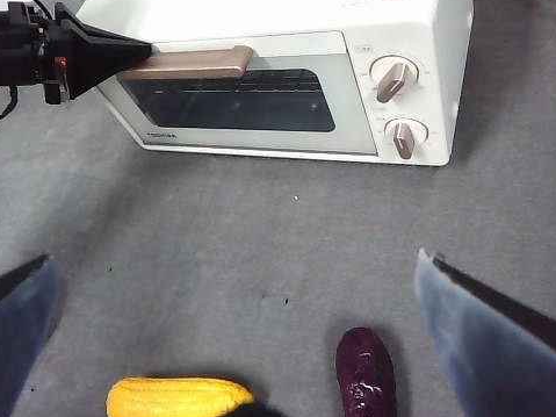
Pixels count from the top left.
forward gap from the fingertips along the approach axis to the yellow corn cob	22.6 cm
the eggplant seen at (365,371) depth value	39.8 cm
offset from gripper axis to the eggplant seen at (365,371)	right: 9.2 cm, then down: 21.6 cm
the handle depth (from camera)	44.4 cm
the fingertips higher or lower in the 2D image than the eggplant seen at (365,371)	higher
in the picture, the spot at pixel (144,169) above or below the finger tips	above
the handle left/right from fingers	left: 3.9 cm
